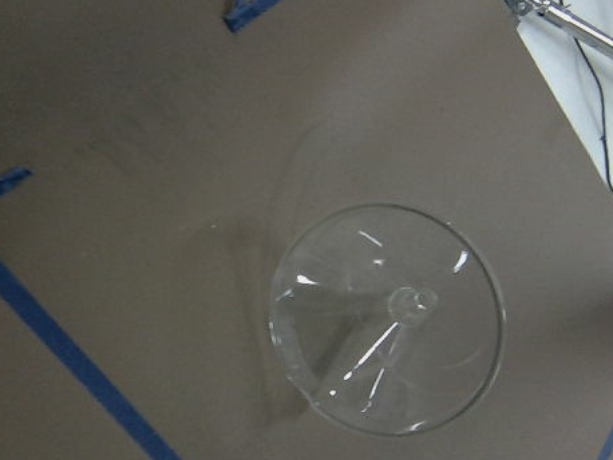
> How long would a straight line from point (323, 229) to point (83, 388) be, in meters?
0.155 meters
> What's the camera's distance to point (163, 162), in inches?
12.0 inches
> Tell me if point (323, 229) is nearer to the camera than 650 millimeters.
yes
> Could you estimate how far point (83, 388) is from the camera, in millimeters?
268 millimeters
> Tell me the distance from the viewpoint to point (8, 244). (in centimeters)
25.9 centimeters
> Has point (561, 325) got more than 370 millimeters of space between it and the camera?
yes
